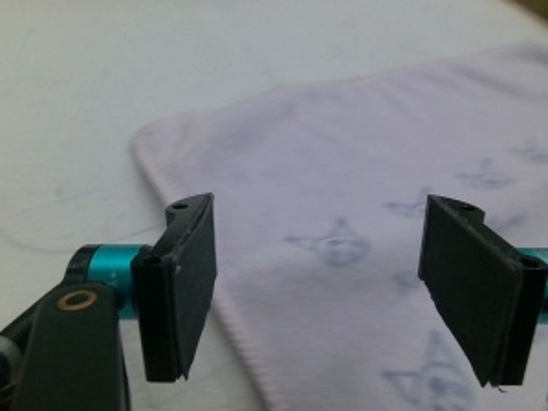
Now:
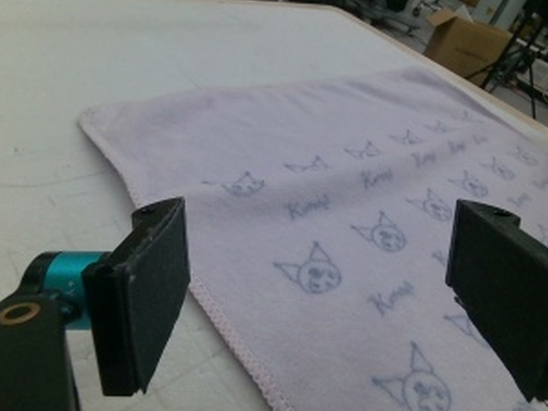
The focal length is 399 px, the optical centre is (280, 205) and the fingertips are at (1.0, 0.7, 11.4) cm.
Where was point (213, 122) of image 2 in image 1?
[295, 139]
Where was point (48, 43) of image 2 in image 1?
[97, 27]
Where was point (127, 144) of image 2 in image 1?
[192, 180]
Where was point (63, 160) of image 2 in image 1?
[114, 207]
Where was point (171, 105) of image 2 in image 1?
[243, 116]
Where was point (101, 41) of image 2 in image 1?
[159, 22]
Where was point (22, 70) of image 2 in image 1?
[67, 70]
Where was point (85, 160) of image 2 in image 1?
[141, 205]
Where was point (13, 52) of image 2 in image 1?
[57, 43]
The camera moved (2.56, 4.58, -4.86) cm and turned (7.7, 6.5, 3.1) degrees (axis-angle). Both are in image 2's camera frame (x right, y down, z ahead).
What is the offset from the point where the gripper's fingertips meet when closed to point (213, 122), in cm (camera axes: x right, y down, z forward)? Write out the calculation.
Match in image 1: (295, 139)
Lens distortion: small
With the camera's turn undone = (295, 139) rotated by (-7.7, -6.5, -3.1) degrees = (248, 194)
Parallax in y = 194 - 122 = 72 px
Pixels from centre = 194 - 205 = -11 px
Depth = (focal length * move down - pixels from centre * move ahead) / parallax = (399 * 4.58 - (-11) * (-4.86)) / 72 = (1827.42 - 53.46) / 72 = 1773.96 / 72 = 24.6 cm
Right of the camera = (x - centre x) * depth / focal length = (213 - 280) * 24.6 / 399 = -4.1 cm
Down from the camera = (y - centre y) * depth / focal length = (122 - 205) * 24.6 / 399 = -5.1 cm
From the fingertips = (right, down, depth) - fingertips = (-4.1, -5.1, 24.6) - (1.0, 0.7, 11.4) = (-5.1, -5.8, 13.2) cm
Is that point where the fingertips would close? no
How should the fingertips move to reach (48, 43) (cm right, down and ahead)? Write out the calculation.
Match in image 1: (97, 27)
Lens distortion: small
With the camera's turn undone = (97, 27) rotated by (-7.7, -6.5, -3.1) degrees = (41, 91)
Parallax in y = 91 - 43 = 48 px
Pixels from centre = 91 - 205 = -114 px
Depth = (focal length * move down - pixels from centre * move ahead) / parallax = (399 * 4.58 - (-114) * (-4.86)) / 48 = (1827.42 - 554.04) / 48 = 1273.38 / 48 = 26.5 cm
Right of the camera: about -15.6 cm
Down from the camera: about -10.9 cm
From the fingertips = (right, down, depth) - fingertips = (-15.6, -10.9, 26.5) - (1.0, 0.7, 11.4) = (-16.6, -11.6, 15.1) cm
Is that point where the fingertips would close? no
